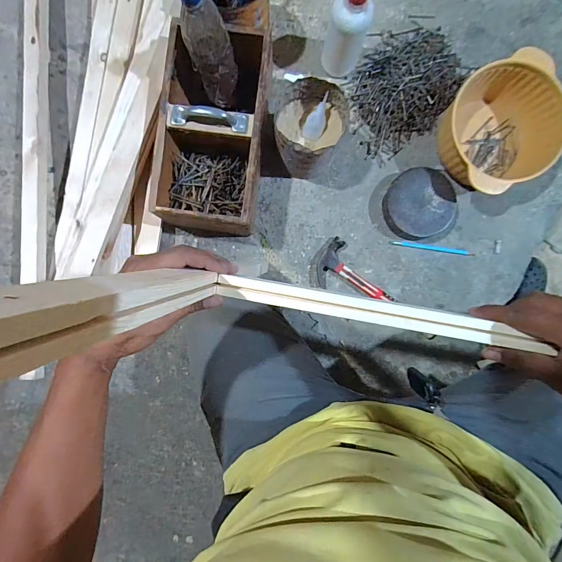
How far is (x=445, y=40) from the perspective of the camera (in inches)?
30.13

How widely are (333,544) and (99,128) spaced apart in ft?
2.52

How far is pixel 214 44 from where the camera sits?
562 mm

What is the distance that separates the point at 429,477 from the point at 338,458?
78mm

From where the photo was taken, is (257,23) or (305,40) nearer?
(257,23)

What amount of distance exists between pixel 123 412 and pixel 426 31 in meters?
1.03

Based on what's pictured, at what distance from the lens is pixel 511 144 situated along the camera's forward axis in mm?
751

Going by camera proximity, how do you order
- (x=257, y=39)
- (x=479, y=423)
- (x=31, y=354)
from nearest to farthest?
(x=31, y=354) < (x=479, y=423) < (x=257, y=39)

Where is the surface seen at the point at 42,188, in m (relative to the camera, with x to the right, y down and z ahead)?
(-0.455, -0.175, 0.675)

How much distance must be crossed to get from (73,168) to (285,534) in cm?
74.0

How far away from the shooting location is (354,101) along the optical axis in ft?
2.45

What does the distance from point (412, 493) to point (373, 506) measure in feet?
0.12

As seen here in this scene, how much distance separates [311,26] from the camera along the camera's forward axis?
0.76m

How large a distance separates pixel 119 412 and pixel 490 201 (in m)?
0.90

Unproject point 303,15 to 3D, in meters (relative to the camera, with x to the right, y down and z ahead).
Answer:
(0.047, -0.555, 0.763)

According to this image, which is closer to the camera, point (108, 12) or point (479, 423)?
point (479, 423)

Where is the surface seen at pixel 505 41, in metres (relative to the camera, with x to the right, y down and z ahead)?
(0.472, -0.502, 0.763)

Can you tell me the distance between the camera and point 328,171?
0.74 metres

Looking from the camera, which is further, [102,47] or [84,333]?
[102,47]

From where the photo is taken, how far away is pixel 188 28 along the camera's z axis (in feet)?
1.76

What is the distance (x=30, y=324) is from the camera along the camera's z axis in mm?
109

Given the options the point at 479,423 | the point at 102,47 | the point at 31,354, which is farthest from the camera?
the point at 102,47

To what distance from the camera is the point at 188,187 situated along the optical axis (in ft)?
2.18
